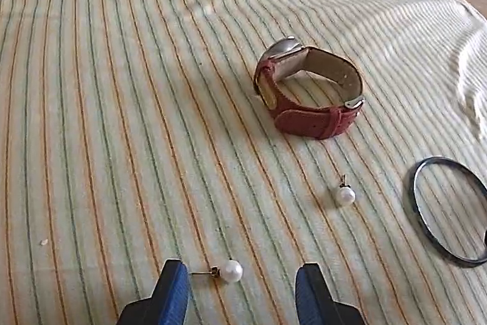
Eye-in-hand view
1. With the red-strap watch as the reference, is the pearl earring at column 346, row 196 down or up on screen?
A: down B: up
A: down
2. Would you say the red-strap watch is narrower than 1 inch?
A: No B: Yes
A: No
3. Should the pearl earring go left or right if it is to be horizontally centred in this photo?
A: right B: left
B: left
